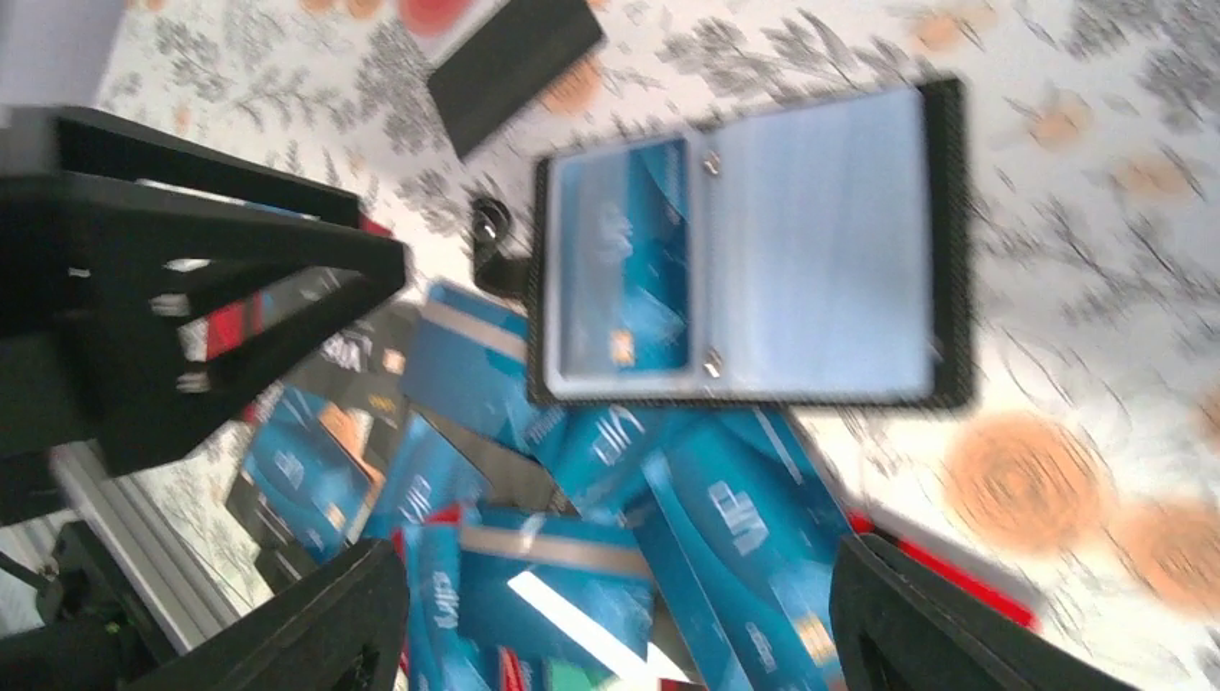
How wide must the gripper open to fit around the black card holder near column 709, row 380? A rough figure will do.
Approximately 10 cm.

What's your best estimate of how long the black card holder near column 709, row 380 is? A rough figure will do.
Approximately 15 cm.

